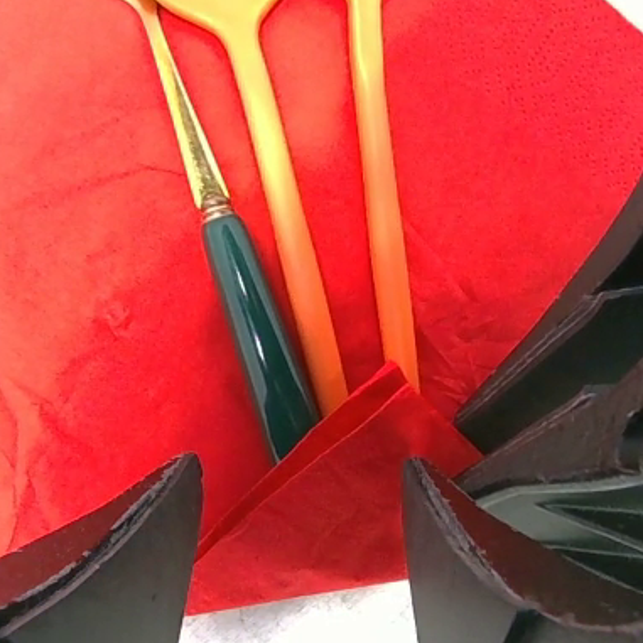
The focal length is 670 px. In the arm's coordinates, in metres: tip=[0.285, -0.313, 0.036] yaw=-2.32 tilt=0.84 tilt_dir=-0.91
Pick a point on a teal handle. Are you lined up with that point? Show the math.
Teal handle: pixel (274, 377)
Going straight down, the gripper lands at: (303, 470)
Gap right in the image ≈ -0.006 m
Gap up in the image ≈ 0.021 m
Image right, in the arm's axes = (cos(yaw), sin(yaw)) = (cos(-2.32), sin(-2.32)) = (-0.681, -0.732)
Image up, in the arm's axes = (-sin(yaw), cos(yaw)) = (0.732, -0.681)
Move = gap right * image right + gap up * image up = -0.006 * (-0.681, -0.732) + 0.021 * (0.732, -0.681) = (0.019, -0.010) m
Goal = tip + move = (0.285, -0.313) + (0.019, -0.010) = (0.304, -0.323) m
Length of the move = sqrt(0.019^2 + (-0.010)^2) = 0.021 m
Lined up (within 0.02 m)? 0.021 >= 0.02, so no
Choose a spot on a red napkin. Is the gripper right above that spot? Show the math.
Red napkin: pixel (9, 335)
Going straight down, the gripper lands at: (303, 470)
Gap right in the image ≈ -0.066 m
Gap up in the image ≈ 0.030 m
Image right, in the arm's axes = (cos(yaw), sin(yaw)) = (cos(-2.32), sin(-2.32)) = (-0.681, -0.732)
Image up, in the arm's axes = (-sin(yaw), cos(yaw)) = (0.732, -0.681)
Move = gap right * image right + gap up * image up = -0.066 * (-0.681, -0.732) + 0.030 * (0.732, -0.681) = (0.067, 0.028) m
Goal = tip + move = (0.285, -0.313) + (0.067, 0.028) = (0.352, -0.285) m
Length of the move = sqrt(0.067^2 + 0.028^2) = 0.073 m
Lined up (within 0.02 m)? 0.073 >= 0.02, so no
